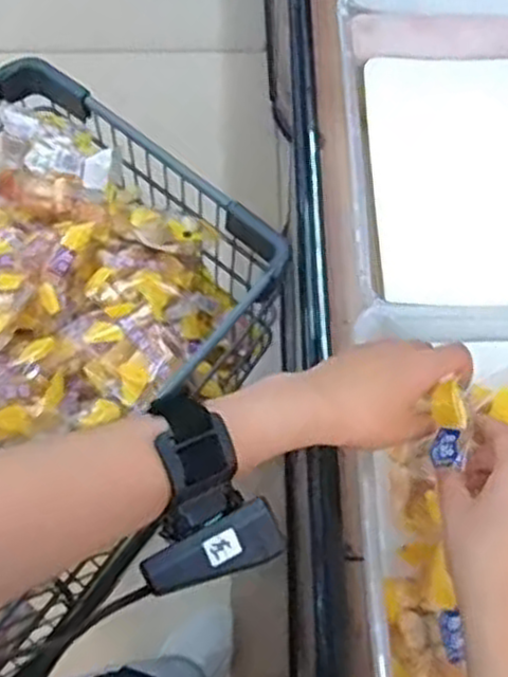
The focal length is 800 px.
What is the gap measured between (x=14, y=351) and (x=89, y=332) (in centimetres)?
7.4

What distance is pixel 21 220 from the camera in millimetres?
876

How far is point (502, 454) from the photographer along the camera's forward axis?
45.9cm

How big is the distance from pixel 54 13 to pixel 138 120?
0.339m

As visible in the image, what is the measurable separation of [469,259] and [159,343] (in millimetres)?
705

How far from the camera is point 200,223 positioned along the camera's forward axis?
2.750 ft

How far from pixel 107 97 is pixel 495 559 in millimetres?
1582

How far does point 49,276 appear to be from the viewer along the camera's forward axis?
31.00 inches

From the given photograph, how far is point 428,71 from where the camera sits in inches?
46.10

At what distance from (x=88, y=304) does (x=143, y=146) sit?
0.172 m

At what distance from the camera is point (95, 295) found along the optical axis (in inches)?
31.97

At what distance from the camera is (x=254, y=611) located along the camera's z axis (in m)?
1.305

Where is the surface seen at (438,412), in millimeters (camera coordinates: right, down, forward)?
(121, 47, 519)

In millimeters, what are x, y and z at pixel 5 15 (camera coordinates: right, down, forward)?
(-560, -736, 1820)

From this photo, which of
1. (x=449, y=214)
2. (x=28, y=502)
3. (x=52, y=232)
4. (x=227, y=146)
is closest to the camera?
(x=28, y=502)

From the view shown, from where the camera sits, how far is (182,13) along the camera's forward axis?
1.893m

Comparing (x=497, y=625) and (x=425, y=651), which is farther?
(x=425, y=651)

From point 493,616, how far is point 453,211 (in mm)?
967

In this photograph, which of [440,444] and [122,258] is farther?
[122,258]

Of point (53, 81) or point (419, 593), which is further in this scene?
point (53, 81)

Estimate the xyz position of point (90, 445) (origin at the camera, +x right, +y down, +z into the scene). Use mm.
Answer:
(-75, 49, 384)

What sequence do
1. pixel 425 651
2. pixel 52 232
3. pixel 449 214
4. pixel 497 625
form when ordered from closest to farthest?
pixel 497 625, pixel 425 651, pixel 52 232, pixel 449 214

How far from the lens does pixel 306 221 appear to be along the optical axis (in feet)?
2.503
